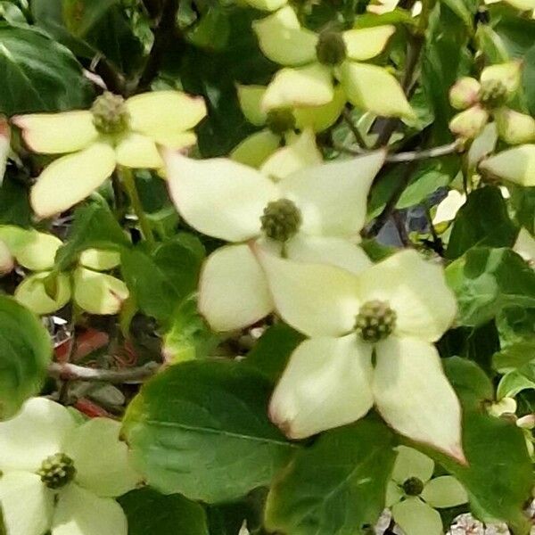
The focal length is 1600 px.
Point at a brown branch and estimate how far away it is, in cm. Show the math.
Position in the image: (102, 374)
Edges: (48, 372), (155, 373)
Size in pixels = √((155 − 48)² + (373 − 372)²) = 107 px
Physical size ≈ 2.9 cm
Depth = focal length × physical size / size in pixels = 1600 × 2.9 / 107 = 43.4 cm
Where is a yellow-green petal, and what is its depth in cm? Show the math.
Position in the image: (323, 386)
Edges: (280, 427), (369, 344)
Size in pixels = √((369 − 280)² + (427 − 344)²) = 122 px
Physical size ≈ 2.8 cm
Depth = focal length × physical size / size in pixels = 1600 × 2.8 / 122 = 36.7 cm
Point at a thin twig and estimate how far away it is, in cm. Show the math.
Position in the image: (409, 154)
Edges: (337, 150), (462, 149)
Size in pixels = √((462 − 337)² + (150 − 149)²) = 125 px
Physical size ≈ 3.7 cm
Depth = focal length × physical size / size in pixels = 1600 × 3.7 / 125 = 47.4 cm
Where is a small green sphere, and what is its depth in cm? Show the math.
Position in the image: (111, 114)
Edges: (102, 94), (118, 135)
Size in pixels = √((118 − 102)² + (135 − 94)²) = 44 px
Physical size ≈ 1.2 cm
Depth = focal length × physical size / size in pixels = 1600 × 1.2 / 44 = 43.6 cm
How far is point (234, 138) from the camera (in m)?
0.505
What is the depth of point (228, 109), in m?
0.510
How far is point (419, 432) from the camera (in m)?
0.372
